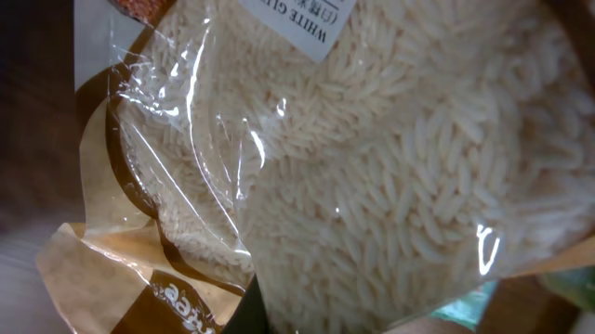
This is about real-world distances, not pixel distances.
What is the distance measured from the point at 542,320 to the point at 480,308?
10.8 cm

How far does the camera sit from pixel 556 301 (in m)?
0.33

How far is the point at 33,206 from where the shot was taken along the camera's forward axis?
0.27 metres

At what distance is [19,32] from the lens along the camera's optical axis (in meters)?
0.25

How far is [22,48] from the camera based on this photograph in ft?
0.84

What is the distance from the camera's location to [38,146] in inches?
10.46

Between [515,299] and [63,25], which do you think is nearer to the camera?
[63,25]

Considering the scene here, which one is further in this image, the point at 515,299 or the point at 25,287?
the point at 515,299

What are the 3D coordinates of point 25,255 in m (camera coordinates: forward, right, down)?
(0.275, -0.251, 0.081)

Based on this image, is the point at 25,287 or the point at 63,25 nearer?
the point at 63,25

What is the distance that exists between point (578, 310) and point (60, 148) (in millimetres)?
551

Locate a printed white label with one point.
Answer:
[307,19]

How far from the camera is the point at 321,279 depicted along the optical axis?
0.231 feet

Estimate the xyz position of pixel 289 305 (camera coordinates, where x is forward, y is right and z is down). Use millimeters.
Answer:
(67, -2, 31)

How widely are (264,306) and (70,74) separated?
0.30m

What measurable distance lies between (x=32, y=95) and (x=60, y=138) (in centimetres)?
4.3

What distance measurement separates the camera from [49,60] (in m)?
0.26

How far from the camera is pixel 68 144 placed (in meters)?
0.27
